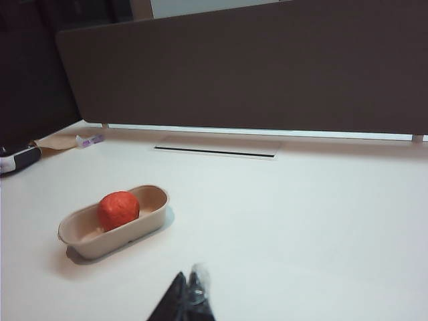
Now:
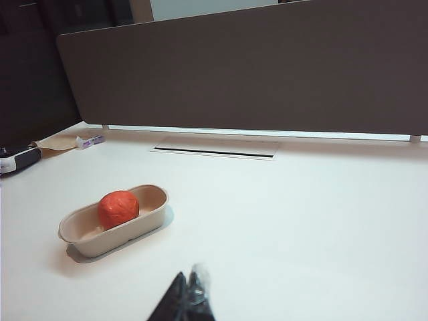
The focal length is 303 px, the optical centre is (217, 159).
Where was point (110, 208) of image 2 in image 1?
[110, 209]
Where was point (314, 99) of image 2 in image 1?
[316, 99]
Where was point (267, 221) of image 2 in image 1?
[268, 222]
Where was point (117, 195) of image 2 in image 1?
[117, 196]
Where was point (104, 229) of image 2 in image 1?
[104, 230]
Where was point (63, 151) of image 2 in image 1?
[62, 150]
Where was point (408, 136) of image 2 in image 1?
[411, 136]
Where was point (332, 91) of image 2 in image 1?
[333, 91]
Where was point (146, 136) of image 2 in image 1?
[146, 135]
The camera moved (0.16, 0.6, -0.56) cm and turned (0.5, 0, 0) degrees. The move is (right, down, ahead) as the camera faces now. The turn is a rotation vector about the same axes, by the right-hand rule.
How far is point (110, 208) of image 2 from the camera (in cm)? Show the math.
In image 1: (110, 209)
Lens distortion: small
Corrected for the turn = (110, 209) rotated by (-0.5, 0, 0) degrees = (110, 212)
Parallax in y = 212 − 208 = 4 px, too small to triangulate
Depth ≈ 53.3 cm
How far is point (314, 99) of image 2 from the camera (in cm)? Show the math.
In image 1: (316, 99)
Lens distortion: small
Corrected for the turn = (316, 99) rotated by (-0.5, 0, 0) degrees = (316, 102)
Parallax in y = 102 − 99 = 3 px, too small to triangulate
Depth ≈ 79.8 cm
